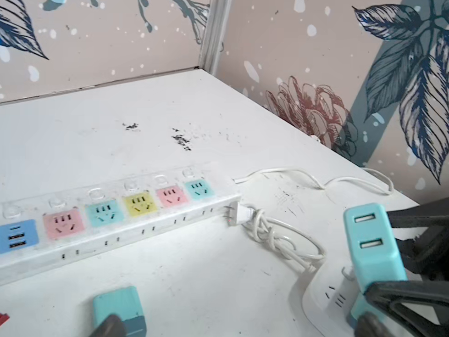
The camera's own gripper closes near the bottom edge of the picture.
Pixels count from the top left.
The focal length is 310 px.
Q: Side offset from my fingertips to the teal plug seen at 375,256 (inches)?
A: right by 3.1 in
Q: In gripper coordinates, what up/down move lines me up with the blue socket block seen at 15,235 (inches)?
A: down by 4.7 in
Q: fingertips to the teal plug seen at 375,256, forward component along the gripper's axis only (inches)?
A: about 2.6 in
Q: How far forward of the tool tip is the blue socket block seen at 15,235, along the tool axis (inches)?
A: about 7.1 in
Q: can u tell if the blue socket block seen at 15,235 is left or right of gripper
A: left
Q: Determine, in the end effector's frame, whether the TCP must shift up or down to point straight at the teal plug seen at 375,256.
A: down
